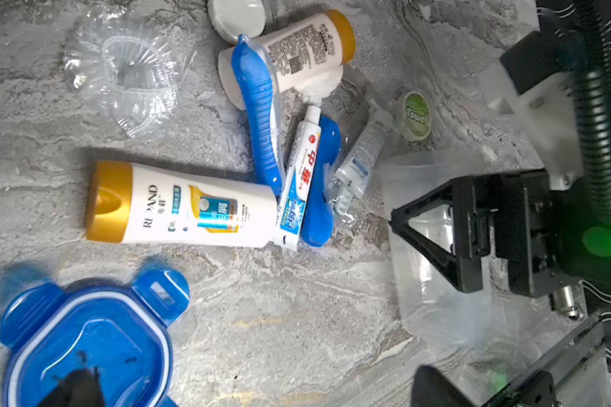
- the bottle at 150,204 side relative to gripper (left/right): left
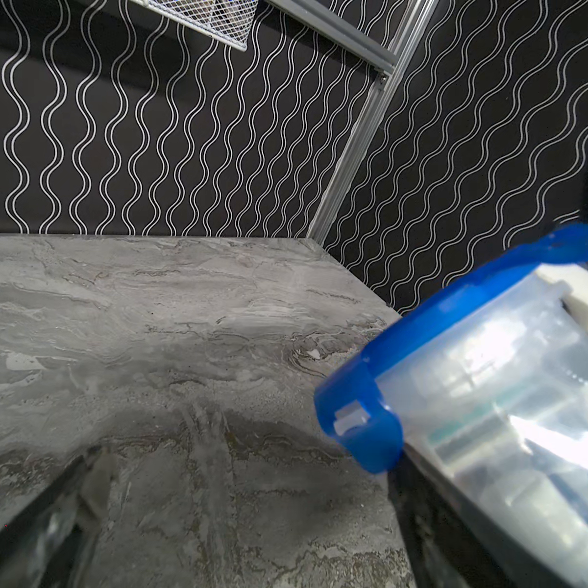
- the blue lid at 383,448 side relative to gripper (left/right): right
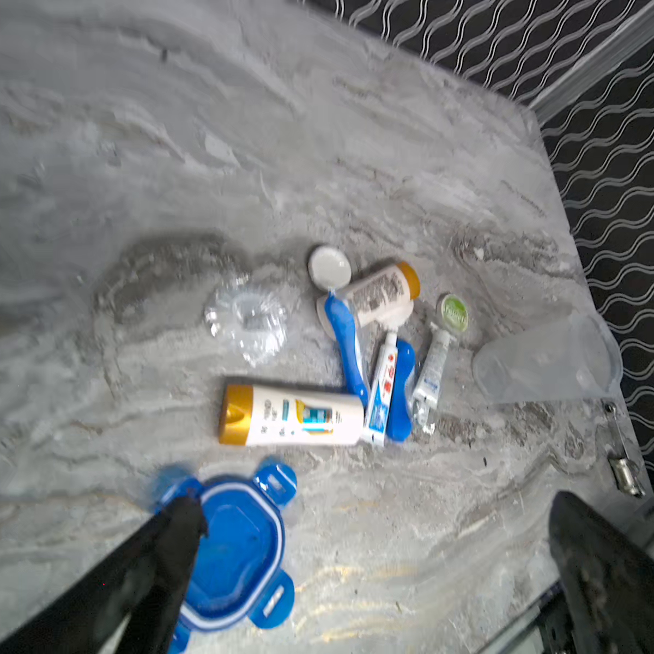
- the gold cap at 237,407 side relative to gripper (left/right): left
